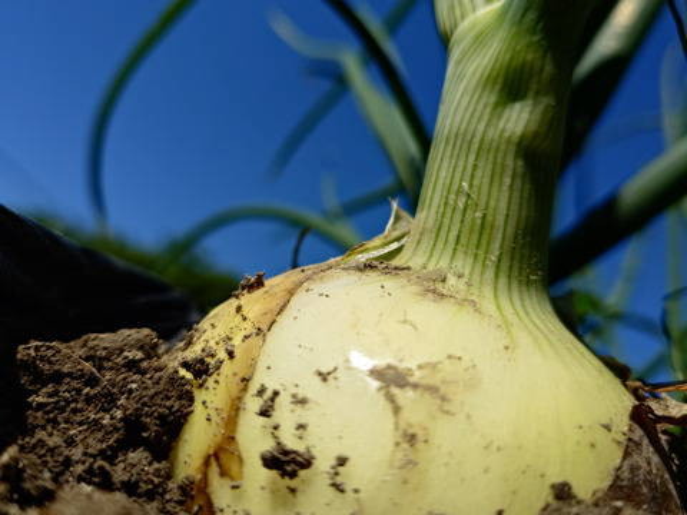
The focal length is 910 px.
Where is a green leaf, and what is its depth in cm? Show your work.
Location: (265, 212)
Endpoints: (171, 245), (347, 222)
Size in pixels = √((347 − 171)² + (245 − 222)²) = 177 px
True size ≈ 6.3 cm
Distance from the camera = focal length × true size / size in pixels = 910 × 6.3 / 177 = 32.4 cm
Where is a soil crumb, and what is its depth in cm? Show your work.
Location: (286, 459)
Endpoints: (261, 457), (311, 462)
Size in pixels = √((311 − 261)² + (462 − 457)²) = 50 px
True size ≈ 1.0 cm
Distance from the camera = focal length × true size / size in pixels = 910 × 1.0 / 50 = 18.2 cm
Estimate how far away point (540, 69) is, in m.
0.21
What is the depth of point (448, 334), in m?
0.19
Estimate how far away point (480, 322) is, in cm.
19.3
